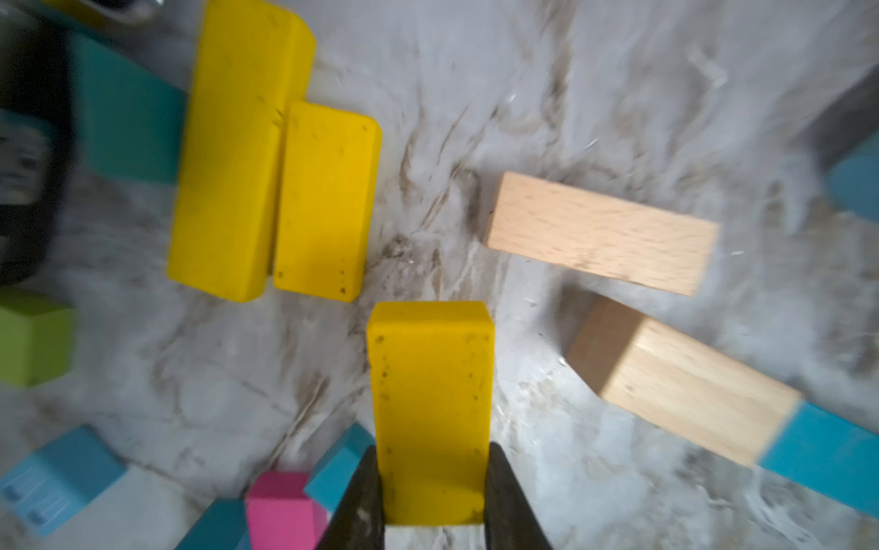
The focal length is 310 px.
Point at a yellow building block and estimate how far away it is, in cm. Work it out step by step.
Pixel: (428, 340)
Edges: (375, 413), (490, 413)
Span in the image = 490 - 375 = 115 px
Actual span ≈ 2.8 cm
Depth = focal length * actual span / span in the image = 310 * 2.8 / 115 = 7.5 cm
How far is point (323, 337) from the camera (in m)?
0.128
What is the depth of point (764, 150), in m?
0.112
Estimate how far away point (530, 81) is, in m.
0.109
